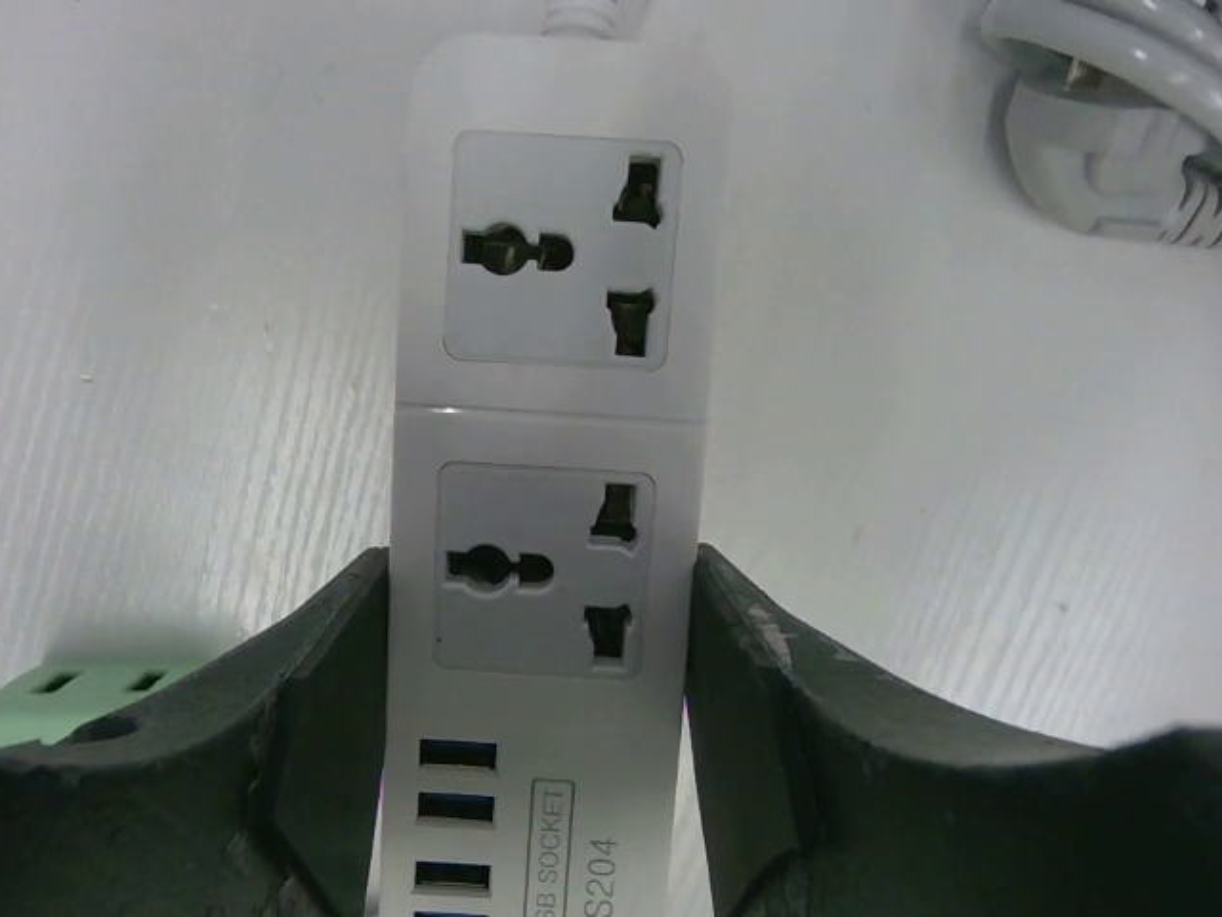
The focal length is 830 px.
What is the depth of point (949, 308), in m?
0.18
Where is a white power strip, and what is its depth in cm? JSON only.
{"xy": [569, 128], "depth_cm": 11.9}
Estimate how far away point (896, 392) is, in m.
0.18
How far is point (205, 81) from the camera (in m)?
0.17
